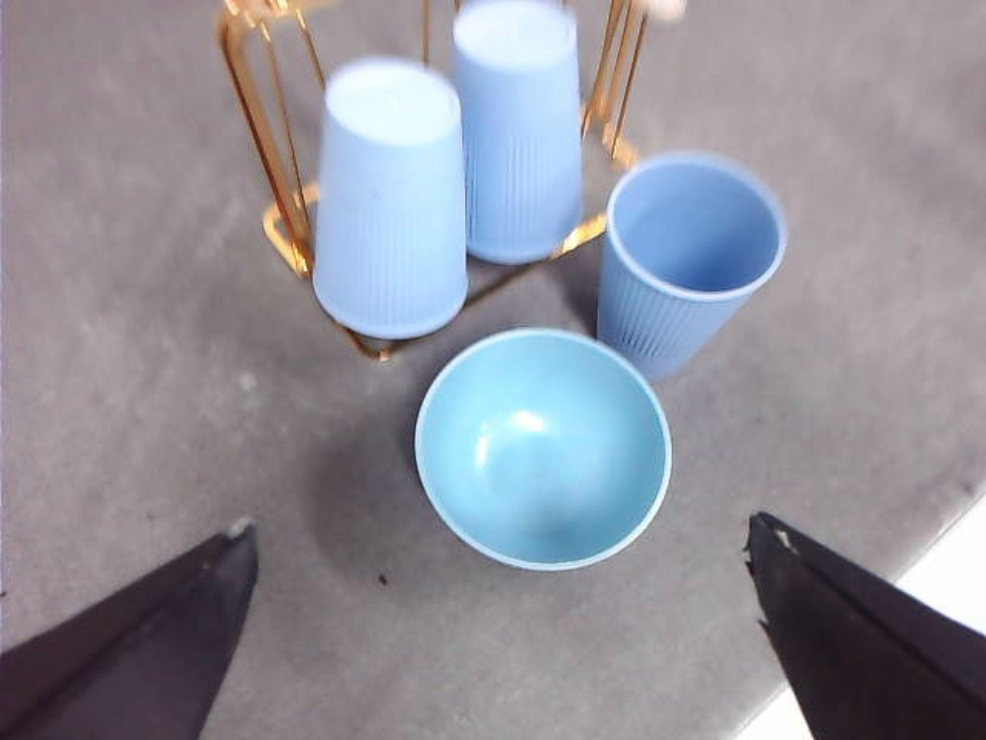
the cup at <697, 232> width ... 11.1cm
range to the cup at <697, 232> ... 37.7cm
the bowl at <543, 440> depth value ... 38.1cm
